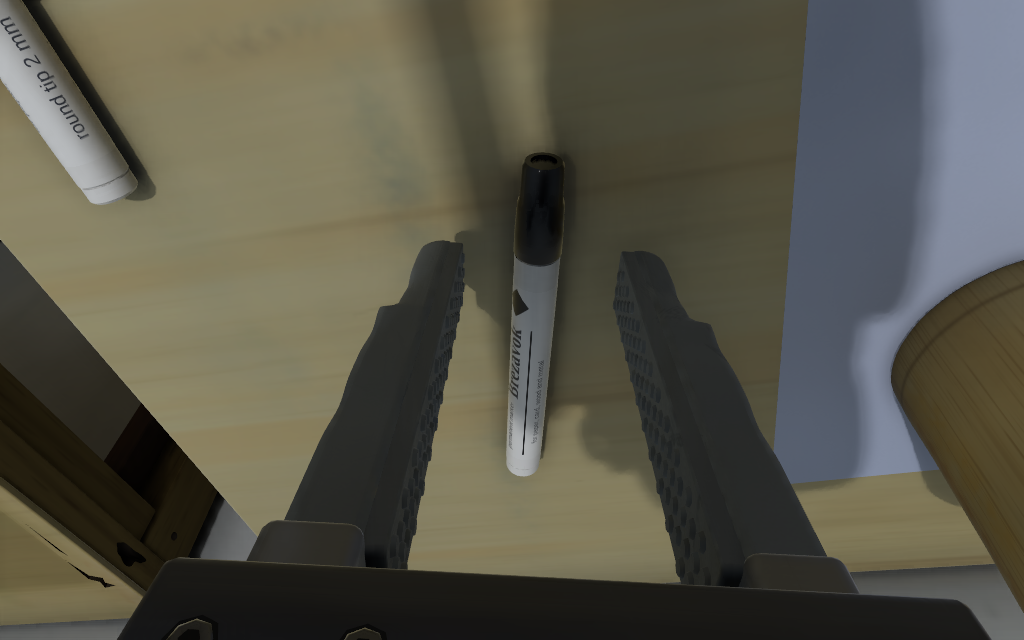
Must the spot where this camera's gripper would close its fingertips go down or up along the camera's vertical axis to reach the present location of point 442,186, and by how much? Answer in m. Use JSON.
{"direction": "up", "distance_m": 0.026}

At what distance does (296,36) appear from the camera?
15.1cm

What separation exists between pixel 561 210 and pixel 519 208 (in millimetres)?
12

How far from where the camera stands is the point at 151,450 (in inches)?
15.98

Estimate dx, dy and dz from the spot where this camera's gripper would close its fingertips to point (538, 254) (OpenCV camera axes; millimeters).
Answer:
(0, -6, 7)

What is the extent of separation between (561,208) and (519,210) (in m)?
0.012

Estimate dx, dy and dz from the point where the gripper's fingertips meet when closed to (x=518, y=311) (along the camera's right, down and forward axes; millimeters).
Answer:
(-6, 10, 23)

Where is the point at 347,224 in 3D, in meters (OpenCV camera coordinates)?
(-0.050, -0.029, 0.186)

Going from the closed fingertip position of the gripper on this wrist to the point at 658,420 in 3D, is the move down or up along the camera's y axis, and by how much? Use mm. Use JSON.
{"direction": "down", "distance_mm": 30}

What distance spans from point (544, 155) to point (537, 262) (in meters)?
0.030

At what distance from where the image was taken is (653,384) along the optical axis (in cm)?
11.8

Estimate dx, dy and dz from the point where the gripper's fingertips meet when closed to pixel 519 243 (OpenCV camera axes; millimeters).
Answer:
(-6, -9, 7)

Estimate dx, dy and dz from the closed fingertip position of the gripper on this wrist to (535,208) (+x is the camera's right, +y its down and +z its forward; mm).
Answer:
(-1, -18, -2)

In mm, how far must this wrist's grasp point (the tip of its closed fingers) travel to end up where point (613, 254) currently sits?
34

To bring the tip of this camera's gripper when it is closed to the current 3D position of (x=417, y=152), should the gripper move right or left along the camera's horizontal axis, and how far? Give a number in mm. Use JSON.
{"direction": "left", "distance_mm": 34}

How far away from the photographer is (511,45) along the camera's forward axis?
0.495 feet

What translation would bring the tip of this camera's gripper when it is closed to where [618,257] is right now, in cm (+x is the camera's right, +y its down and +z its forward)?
(2.5, -0.7, 2.3)

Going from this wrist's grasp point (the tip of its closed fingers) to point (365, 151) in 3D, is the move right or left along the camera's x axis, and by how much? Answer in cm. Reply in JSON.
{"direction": "left", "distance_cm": 4.8}

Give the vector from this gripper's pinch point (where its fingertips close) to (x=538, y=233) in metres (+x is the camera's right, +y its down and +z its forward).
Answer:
(0.000, -0.011, 0.002)

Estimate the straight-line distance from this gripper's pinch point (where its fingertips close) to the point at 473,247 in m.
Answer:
0.031
